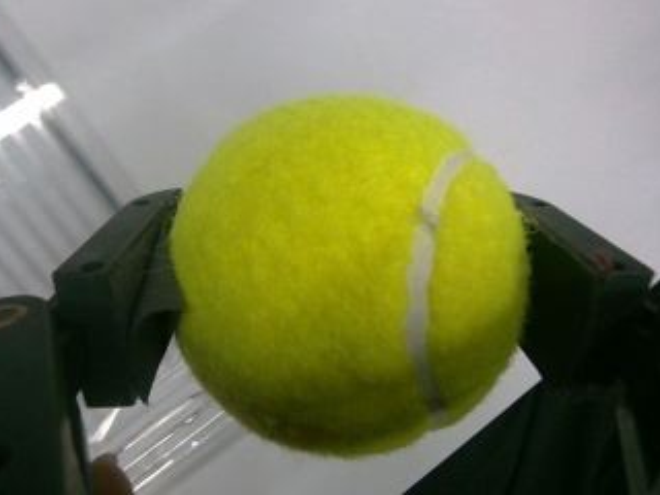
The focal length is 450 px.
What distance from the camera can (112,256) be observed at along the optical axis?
0.067 metres

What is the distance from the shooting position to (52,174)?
0.197 metres

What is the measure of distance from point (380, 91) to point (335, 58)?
0.028 meters

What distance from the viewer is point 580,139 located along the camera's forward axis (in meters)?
0.256

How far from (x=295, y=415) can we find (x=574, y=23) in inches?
10.87

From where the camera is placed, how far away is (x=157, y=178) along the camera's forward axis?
208 mm

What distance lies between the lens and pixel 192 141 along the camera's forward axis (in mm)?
210

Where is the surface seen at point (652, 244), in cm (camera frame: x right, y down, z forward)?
(19.3, -0.2, 27.2)

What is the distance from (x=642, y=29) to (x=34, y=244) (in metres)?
0.341

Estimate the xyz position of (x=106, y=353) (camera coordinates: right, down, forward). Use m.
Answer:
(-0.034, 0.016, 0.068)

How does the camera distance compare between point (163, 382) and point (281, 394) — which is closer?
point (281, 394)

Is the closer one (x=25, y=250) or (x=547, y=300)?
(x=547, y=300)

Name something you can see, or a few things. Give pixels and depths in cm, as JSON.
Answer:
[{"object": "yellow tennis ball", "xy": [347, 275], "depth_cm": 5.7}]

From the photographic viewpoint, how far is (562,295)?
71mm

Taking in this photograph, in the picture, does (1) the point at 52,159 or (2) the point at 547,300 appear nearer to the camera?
(2) the point at 547,300

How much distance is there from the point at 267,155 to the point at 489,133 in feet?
0.687

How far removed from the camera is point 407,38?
229mm

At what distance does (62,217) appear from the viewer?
0.199 metres
